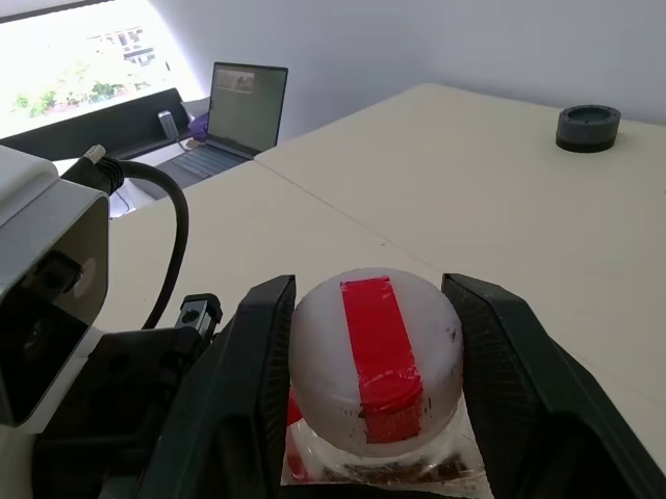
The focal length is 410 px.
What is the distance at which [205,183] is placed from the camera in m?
0.609

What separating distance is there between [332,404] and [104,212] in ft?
0.247

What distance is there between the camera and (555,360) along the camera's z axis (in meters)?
0.064

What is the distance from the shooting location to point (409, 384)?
7.3 centimetres

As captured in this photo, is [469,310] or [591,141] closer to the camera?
[469,310]

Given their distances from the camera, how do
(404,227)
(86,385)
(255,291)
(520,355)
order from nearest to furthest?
1. (520,355)
2. (255,291)
3. (86,385)
4. (404,227)

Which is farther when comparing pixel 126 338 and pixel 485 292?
pixel 126 338

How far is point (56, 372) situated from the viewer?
107 millimetres

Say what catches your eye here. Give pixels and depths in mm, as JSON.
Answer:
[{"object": "cap", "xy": [377, 359], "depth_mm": 77}]

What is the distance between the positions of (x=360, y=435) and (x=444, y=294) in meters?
0.038

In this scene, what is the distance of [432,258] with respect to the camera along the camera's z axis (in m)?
0.379

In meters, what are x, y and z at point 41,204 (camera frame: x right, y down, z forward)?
(-0.062, -0.011, 0.088)

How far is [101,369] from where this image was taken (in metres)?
0.121

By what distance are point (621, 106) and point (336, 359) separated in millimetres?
625

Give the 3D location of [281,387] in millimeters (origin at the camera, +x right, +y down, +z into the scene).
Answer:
(-9, 25, 75)

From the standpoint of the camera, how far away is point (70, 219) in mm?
89

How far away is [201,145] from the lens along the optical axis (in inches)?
42.88

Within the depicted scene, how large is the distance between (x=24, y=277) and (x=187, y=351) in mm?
56
